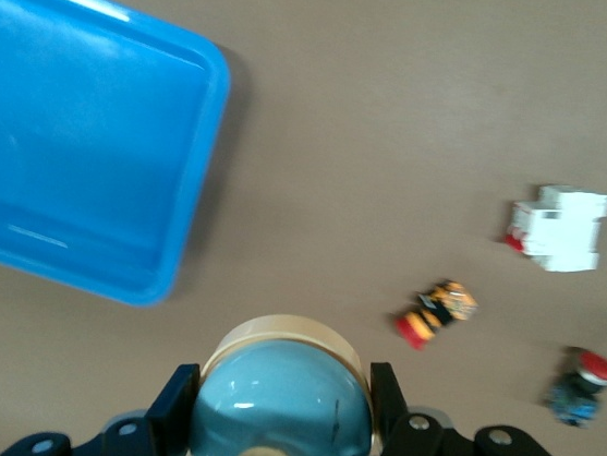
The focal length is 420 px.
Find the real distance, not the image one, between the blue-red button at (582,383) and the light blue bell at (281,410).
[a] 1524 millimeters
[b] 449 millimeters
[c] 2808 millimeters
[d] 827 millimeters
[b] 449 millimeters
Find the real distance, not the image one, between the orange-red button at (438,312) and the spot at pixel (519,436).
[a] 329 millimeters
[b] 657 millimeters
[a] 329 millimeters
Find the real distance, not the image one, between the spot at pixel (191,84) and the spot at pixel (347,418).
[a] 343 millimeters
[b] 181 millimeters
[a] 343 millimeters
